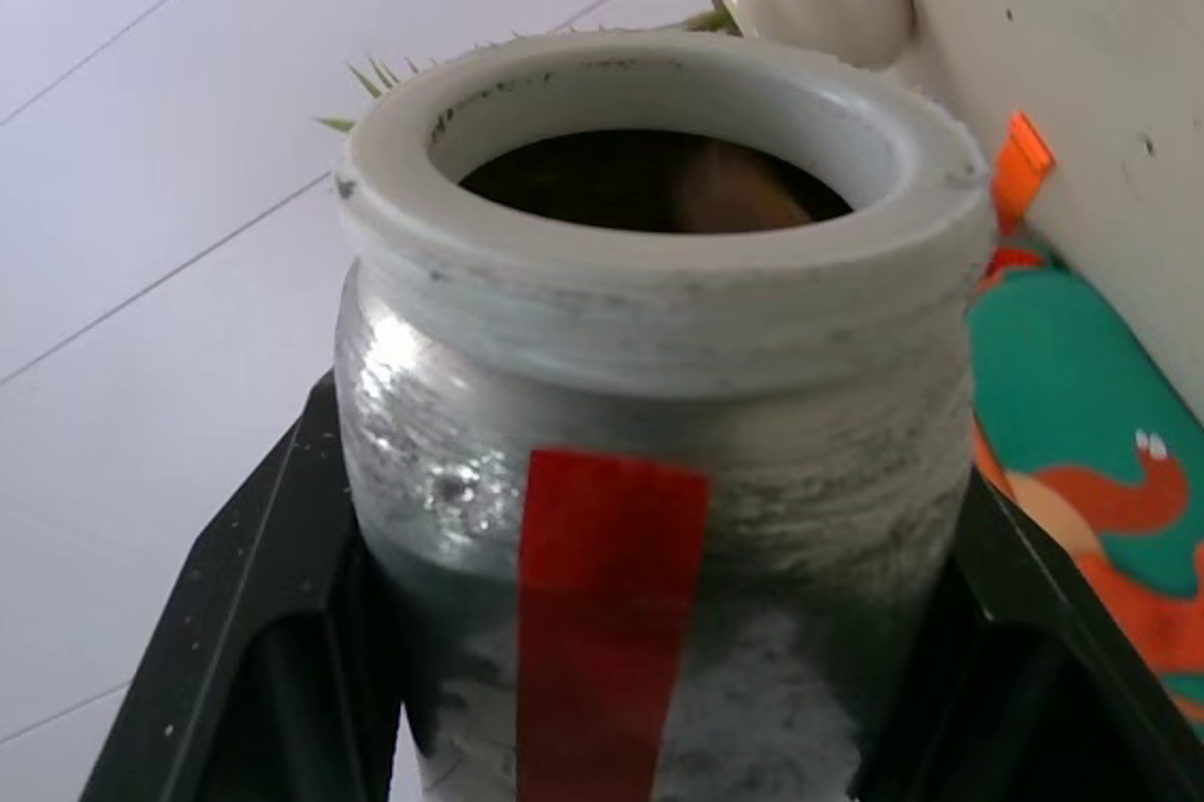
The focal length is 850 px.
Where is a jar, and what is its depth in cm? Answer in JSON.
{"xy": [789, 361], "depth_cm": 5.2}
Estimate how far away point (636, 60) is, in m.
0.07
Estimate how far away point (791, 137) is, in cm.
6.8
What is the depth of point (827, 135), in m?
0.07
